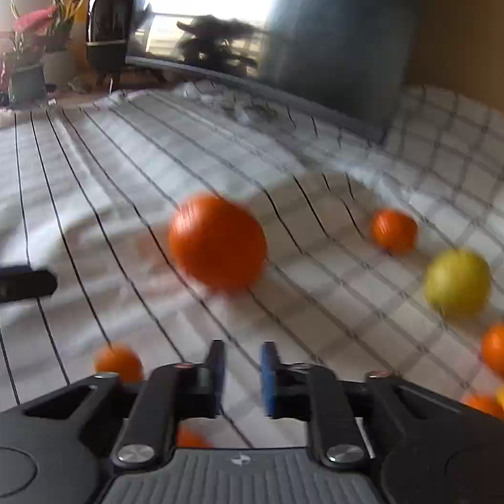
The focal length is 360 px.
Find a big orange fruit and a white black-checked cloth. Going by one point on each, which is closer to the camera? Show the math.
Big orange fruit: at (218, 242), depth ≈ 24.8 cm
White black-checked cloth: at (123, 173), depth ≈ 42.1 cm
Comparison: 24.8 < 42.1
Closer: big orange fruit
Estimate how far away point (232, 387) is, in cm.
22.2
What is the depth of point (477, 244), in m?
0.312
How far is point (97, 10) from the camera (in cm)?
70.5
